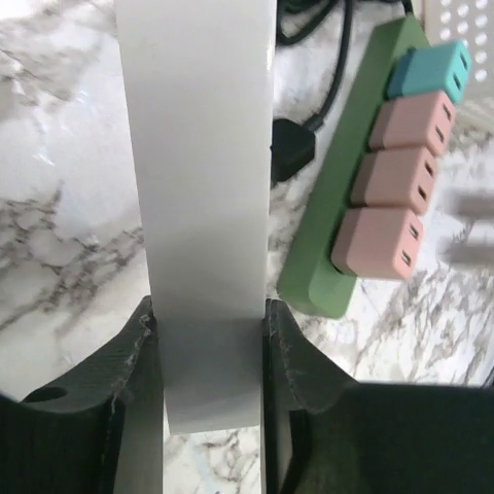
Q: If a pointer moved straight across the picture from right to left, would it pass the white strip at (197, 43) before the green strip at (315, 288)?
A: No.
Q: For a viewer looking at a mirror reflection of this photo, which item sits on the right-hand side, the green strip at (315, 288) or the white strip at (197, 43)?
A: The white strip.
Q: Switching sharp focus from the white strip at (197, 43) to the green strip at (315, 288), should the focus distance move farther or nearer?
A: Farther.
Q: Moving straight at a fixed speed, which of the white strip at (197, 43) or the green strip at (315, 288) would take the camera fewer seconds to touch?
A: The white strip.
